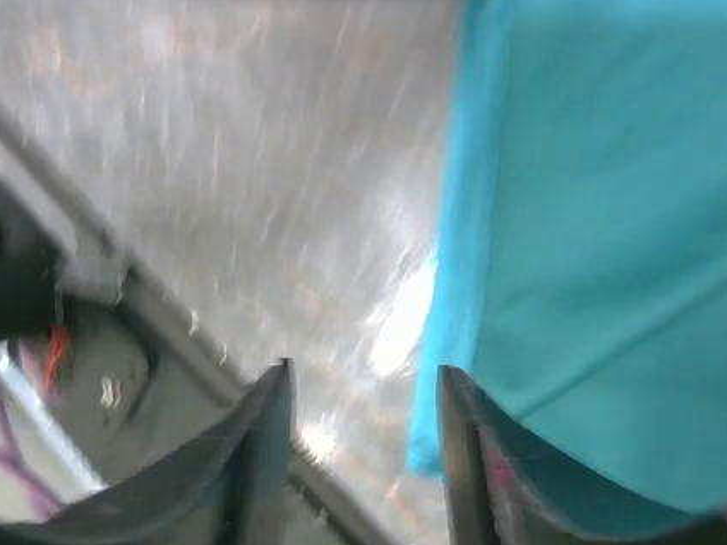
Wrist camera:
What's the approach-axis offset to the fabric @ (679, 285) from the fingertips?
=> About 9.0 centimeters, forward only.
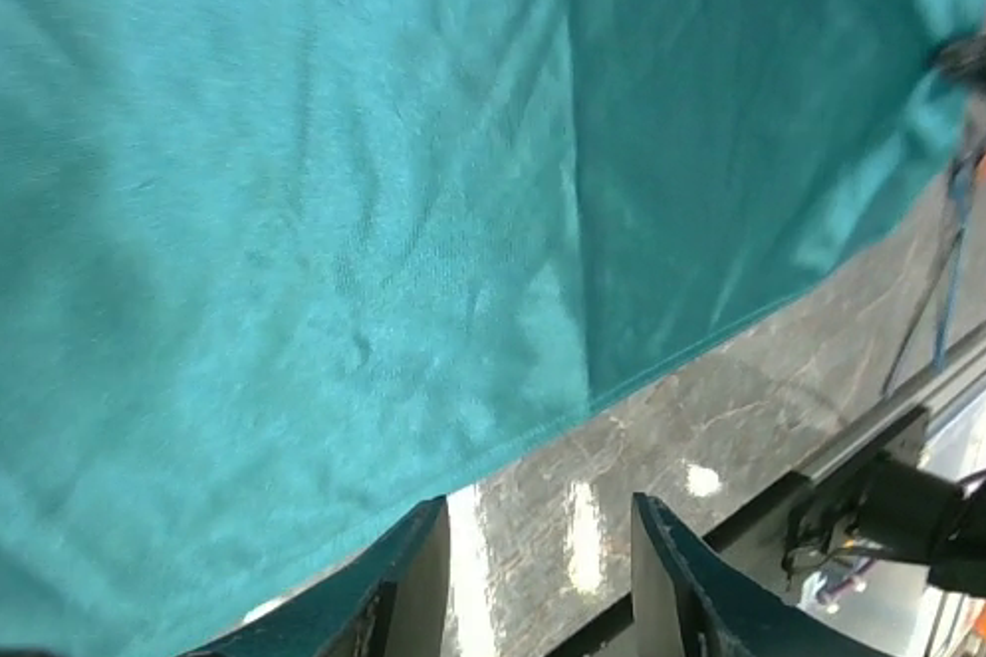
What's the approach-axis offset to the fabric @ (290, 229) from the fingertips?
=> About 8.2 centimeters, forward only.
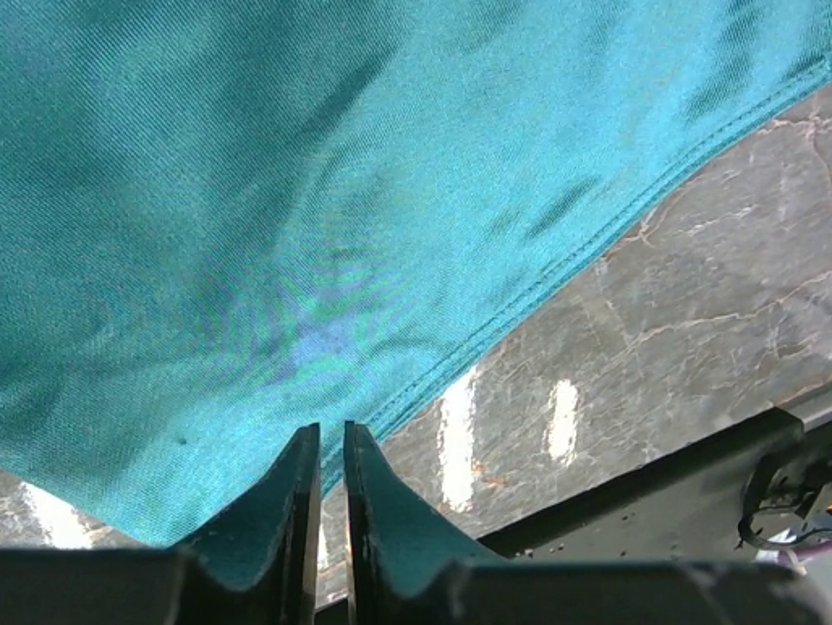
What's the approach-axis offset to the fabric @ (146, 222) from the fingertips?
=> About 2.6 centimeters, forward only.
